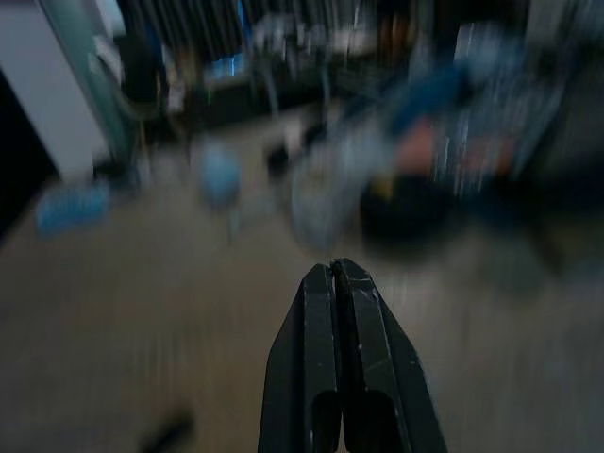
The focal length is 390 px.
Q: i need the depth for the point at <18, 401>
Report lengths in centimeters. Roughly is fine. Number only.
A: 27
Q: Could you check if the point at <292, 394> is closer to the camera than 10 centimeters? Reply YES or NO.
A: YES
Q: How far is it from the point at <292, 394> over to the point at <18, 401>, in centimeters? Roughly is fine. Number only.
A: 30
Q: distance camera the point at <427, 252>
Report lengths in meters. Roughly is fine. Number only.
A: 0.33
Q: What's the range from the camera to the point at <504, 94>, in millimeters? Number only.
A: 361
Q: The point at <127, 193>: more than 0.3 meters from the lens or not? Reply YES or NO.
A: YES
